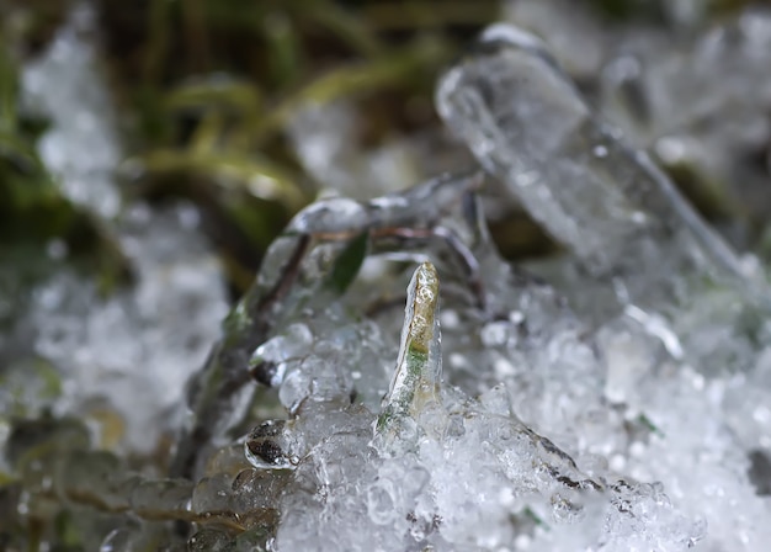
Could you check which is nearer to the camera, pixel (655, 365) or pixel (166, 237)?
pixel (655, 365)

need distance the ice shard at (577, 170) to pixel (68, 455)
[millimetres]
55 mm

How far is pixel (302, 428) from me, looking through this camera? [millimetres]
107 mm

